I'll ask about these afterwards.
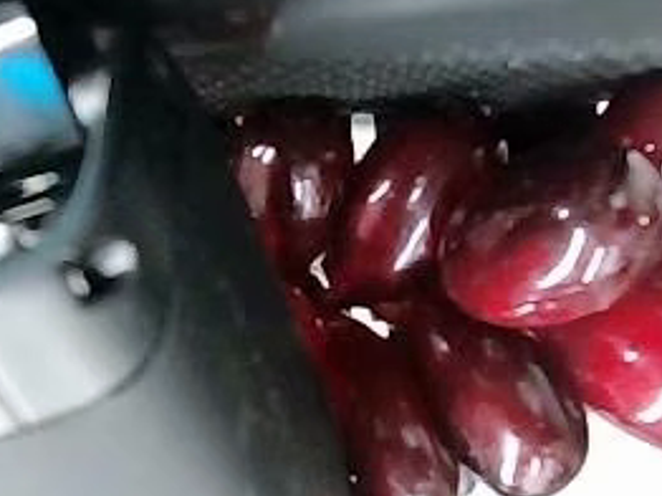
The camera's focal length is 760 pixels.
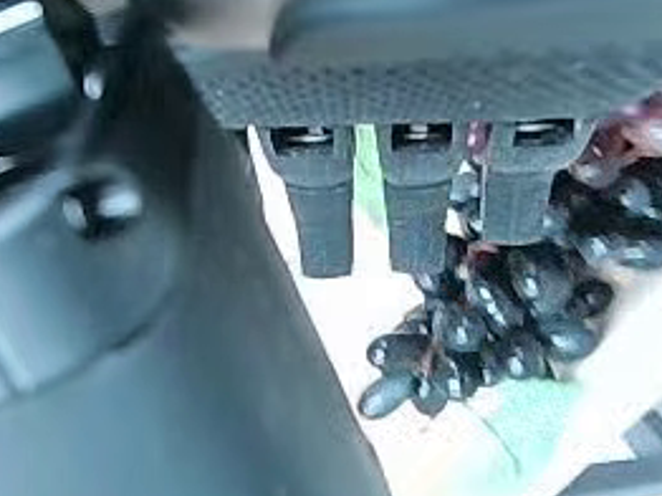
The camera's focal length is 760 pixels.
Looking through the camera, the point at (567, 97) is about 3.3 inches away.
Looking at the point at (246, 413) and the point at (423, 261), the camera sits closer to the point at (246, 413).
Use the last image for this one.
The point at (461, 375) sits 10.3 inches from the camera.
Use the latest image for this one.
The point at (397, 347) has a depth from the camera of 10.5 inches.
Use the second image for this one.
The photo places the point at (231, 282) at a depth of 2.5 inches.
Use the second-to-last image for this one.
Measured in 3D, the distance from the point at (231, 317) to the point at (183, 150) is 0.6 inches.
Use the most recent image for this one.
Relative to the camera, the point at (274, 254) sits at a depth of 2.9 inches.
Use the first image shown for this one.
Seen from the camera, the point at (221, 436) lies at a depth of 2.5 inches.
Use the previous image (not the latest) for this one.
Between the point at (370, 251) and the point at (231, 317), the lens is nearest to the point at (231, 317).
